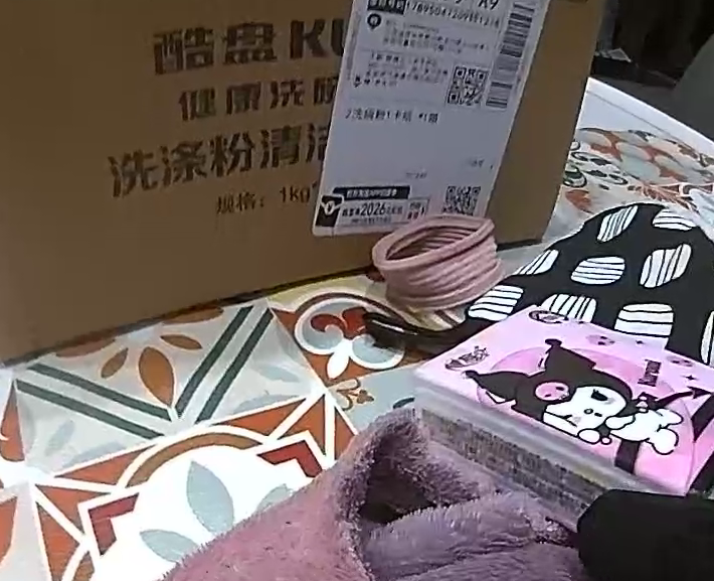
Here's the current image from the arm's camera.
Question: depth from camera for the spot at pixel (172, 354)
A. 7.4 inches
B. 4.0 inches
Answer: A.

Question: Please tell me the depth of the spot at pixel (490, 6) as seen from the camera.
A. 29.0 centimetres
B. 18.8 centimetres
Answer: B.

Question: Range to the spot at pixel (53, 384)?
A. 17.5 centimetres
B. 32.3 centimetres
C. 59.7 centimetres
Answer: A.

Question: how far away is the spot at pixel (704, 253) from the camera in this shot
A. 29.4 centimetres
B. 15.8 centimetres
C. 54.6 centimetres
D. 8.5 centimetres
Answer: B.

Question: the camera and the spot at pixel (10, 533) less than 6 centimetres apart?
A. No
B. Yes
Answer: A.

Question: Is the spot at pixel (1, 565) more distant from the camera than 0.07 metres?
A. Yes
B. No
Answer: A.

